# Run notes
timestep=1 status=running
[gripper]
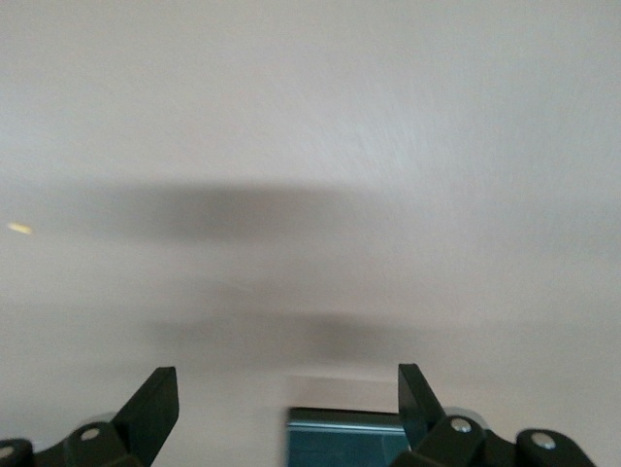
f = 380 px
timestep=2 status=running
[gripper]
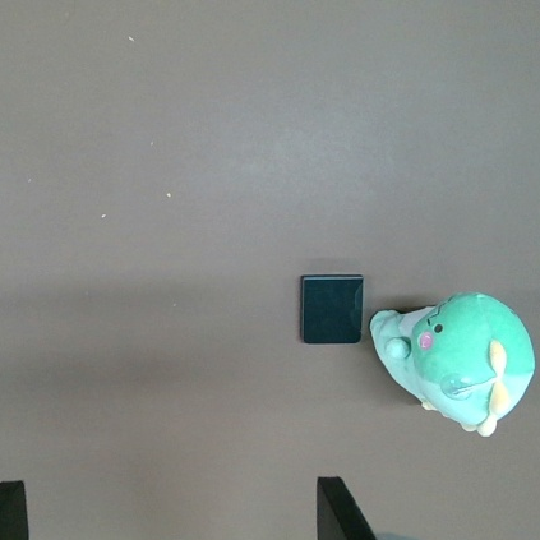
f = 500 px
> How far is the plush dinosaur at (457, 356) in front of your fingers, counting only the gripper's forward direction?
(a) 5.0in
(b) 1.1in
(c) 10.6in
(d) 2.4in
(c)
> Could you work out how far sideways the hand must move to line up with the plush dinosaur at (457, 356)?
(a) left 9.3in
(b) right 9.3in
(b)
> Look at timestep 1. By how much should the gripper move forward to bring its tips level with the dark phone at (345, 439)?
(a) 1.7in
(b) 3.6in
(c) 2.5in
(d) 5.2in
(a)
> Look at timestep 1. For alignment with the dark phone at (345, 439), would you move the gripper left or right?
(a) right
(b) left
(a)
